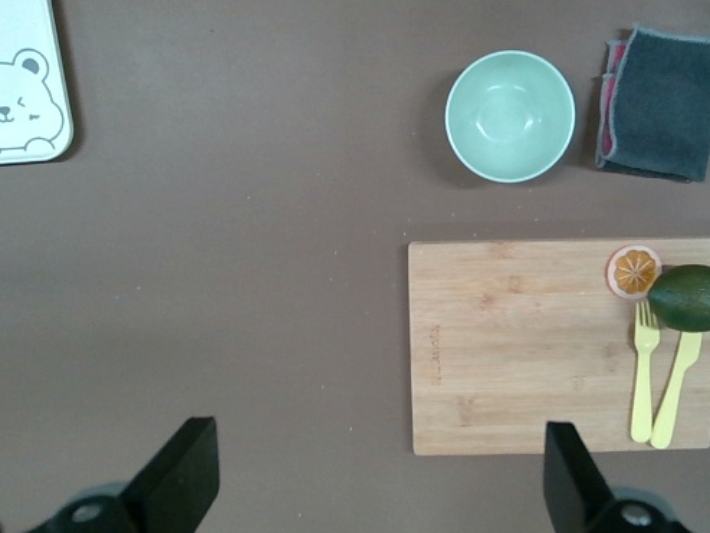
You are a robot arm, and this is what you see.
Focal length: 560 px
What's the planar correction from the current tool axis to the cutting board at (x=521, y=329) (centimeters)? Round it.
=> Right by 12 cm, down by 9 cm
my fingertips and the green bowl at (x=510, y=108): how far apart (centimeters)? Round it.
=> 44 cm
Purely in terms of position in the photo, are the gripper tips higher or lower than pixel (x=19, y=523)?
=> Higher
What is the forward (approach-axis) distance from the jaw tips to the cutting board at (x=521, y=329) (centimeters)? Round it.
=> 41 cm
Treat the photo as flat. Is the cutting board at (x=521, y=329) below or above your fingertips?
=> Above
